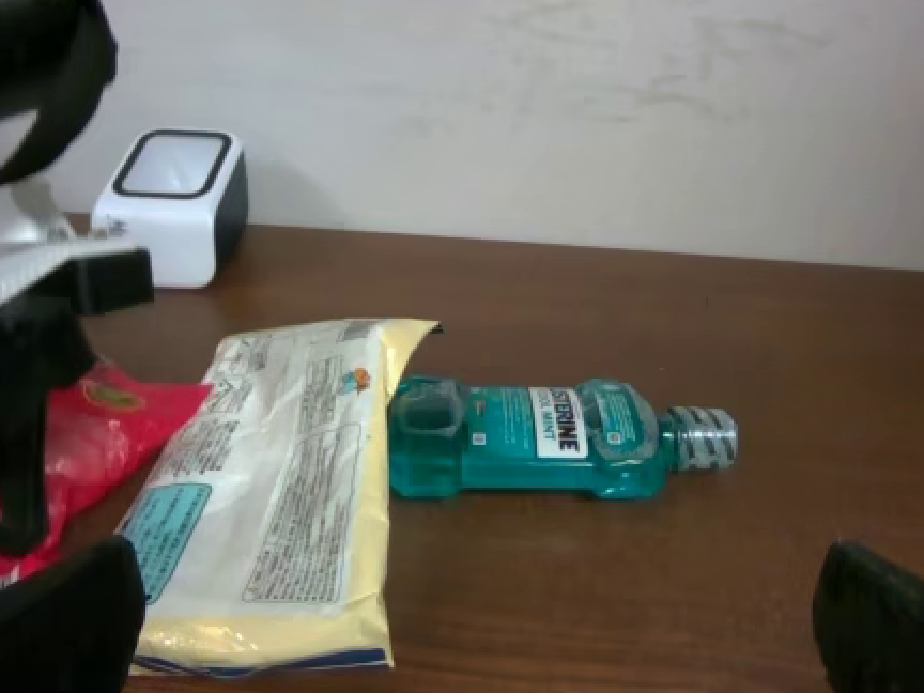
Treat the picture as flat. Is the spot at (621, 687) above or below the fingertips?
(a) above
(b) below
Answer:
(b)
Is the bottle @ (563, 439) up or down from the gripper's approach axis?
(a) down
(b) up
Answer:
(a)
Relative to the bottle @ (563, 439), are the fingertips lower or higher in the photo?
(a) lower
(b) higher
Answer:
(a)
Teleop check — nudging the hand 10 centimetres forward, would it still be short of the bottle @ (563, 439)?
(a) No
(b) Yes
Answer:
(b)
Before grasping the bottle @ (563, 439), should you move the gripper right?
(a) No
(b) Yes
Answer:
(b)
